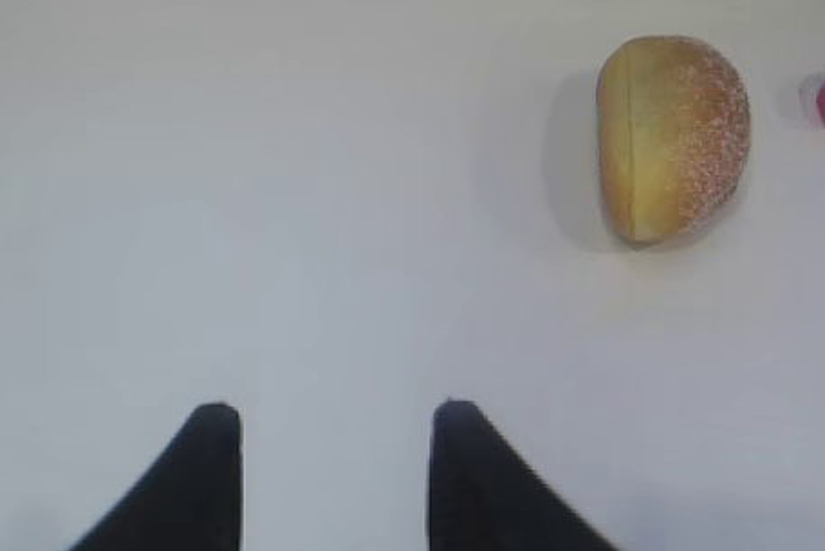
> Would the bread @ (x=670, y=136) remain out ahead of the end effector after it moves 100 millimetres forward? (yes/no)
yes
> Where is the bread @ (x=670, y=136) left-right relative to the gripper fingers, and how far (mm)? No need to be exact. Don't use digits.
right by one hundred forty-two millimetres
